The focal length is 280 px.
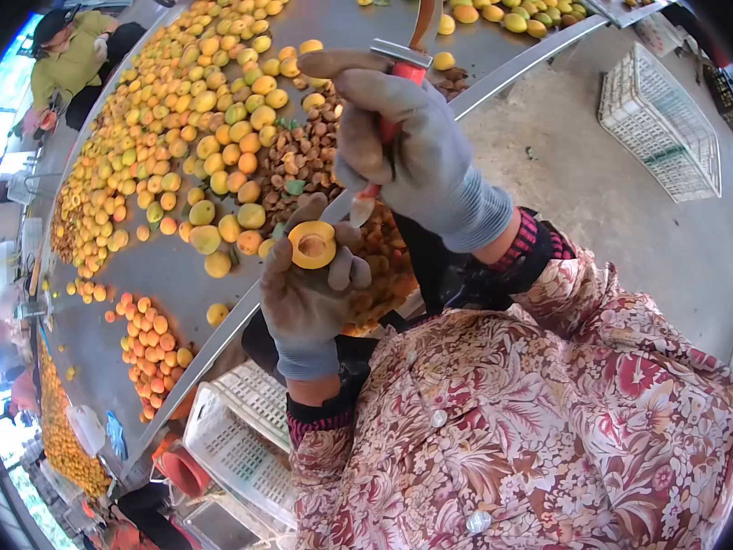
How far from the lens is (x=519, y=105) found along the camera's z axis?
0.69 metres

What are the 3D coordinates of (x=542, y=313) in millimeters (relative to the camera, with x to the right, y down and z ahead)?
(149, 31, 205)

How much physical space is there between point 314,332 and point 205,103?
0.49m

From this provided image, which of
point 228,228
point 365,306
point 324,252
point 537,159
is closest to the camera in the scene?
point 324,252

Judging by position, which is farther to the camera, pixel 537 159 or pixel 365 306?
pixel 537 159

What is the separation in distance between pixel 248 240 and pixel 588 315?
42.2cm

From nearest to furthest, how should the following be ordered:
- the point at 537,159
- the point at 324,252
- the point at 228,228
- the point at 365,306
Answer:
the point at 324,252 < the point at 228,228 < the point at 365,306 < the point at 537,159

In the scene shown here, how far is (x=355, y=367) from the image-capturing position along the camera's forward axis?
321mm

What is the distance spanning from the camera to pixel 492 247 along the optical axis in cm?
18.3

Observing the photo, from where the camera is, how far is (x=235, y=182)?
40.7 cm

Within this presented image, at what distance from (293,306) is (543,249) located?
20.9 centimetres

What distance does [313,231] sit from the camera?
24.0cm

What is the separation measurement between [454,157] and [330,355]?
21.1 centimetres

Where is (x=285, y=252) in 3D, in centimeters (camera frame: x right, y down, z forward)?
(-6.8, -1.9, 23.0)

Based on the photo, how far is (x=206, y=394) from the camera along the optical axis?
67.1 cm

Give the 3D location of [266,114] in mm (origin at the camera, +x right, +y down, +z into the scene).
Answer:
(-161, -265, 387)

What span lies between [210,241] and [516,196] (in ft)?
2.56

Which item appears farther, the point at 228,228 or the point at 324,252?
the point at 228,228

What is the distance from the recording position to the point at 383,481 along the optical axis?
0.17m

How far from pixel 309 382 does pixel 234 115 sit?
44.0 centimetres

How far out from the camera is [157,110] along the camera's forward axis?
0.41 metres

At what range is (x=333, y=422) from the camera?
26.3 centimetres
